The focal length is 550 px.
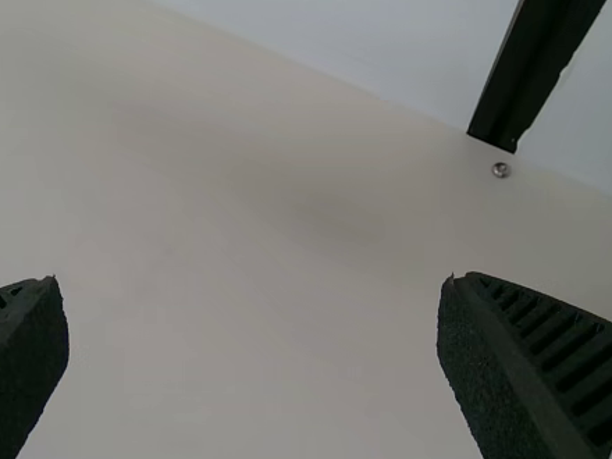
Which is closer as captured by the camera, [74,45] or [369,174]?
[369,174]

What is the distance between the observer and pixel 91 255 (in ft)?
1.29

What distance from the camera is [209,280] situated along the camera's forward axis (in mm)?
385

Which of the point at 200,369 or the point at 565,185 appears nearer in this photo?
the point at 200,369

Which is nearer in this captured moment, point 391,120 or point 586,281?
point 586,281

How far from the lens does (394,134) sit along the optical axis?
0.44m

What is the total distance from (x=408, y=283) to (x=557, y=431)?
315 millimetres

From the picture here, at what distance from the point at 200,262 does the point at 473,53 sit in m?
0.23

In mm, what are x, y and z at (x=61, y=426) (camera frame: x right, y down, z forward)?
(-158, 127, 342)

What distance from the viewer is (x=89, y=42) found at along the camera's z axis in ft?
1.58

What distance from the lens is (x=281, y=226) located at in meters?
0.40

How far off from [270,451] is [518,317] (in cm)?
27.5

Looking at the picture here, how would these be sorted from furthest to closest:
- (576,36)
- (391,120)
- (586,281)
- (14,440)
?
(391,120), (586,281), (576,36), (14,440)

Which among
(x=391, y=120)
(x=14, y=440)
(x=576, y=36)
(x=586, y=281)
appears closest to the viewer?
(x=14, y=440)

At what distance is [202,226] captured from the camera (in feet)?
1.32

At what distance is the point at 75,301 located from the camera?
37.9cm

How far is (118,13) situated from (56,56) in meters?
0.07

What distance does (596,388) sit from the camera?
0.08 metres

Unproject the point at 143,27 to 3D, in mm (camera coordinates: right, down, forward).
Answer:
(-145, -180, 490)

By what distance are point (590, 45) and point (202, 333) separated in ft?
0.98

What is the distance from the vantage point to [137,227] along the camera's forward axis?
404 millimetres

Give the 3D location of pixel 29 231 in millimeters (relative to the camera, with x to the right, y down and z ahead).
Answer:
(-207, 2, 403)

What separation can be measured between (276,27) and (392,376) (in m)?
0.29
